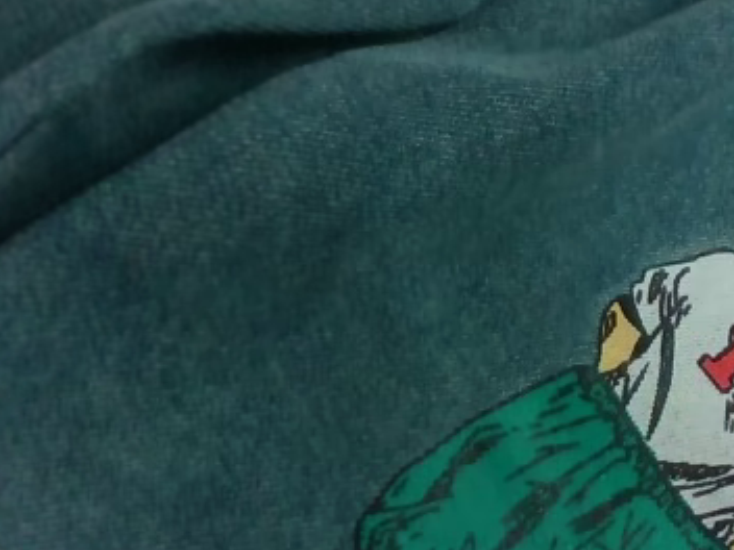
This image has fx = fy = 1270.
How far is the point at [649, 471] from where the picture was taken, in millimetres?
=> approximately 234 mm
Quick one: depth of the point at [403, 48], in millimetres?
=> approximately 221 mm
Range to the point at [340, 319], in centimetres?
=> approximately 21.4 cm
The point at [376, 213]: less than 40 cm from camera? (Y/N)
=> Y
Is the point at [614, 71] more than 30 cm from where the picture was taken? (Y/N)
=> N
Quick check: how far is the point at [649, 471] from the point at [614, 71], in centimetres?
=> approximately 7.3 cm
